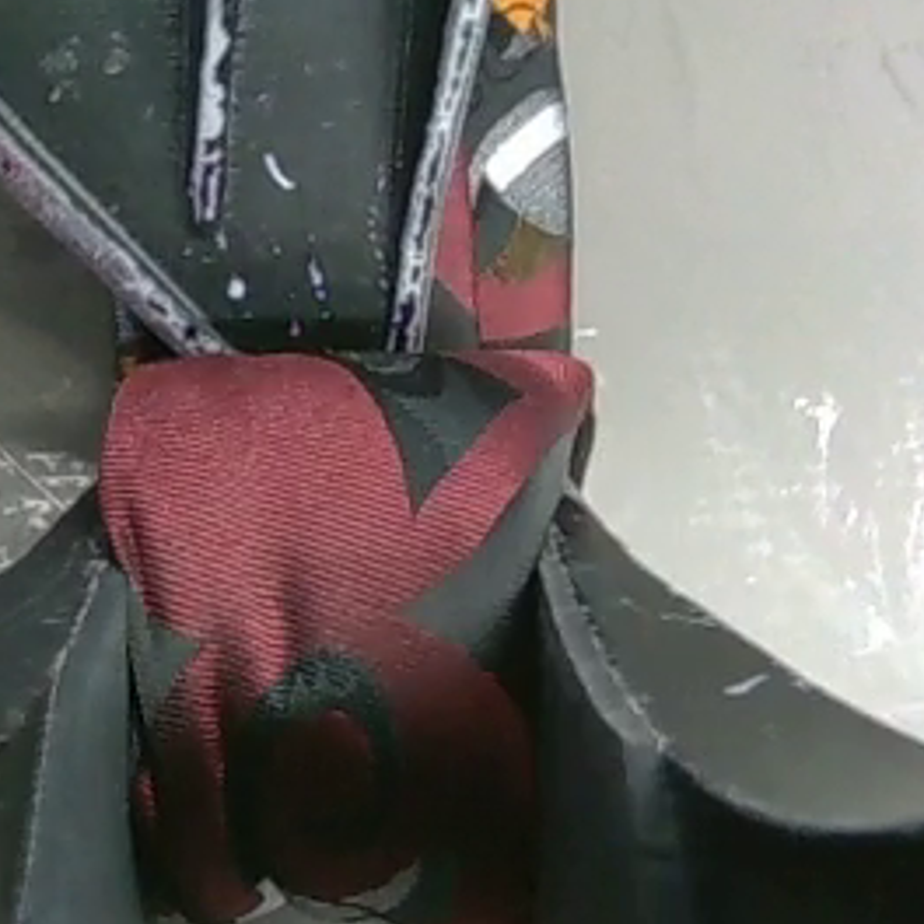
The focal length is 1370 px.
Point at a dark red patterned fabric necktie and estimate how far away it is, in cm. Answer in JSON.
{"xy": [330, 519], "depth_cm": 10.9}
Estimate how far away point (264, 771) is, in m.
0.107
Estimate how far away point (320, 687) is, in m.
0.107
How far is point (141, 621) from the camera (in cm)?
10.8
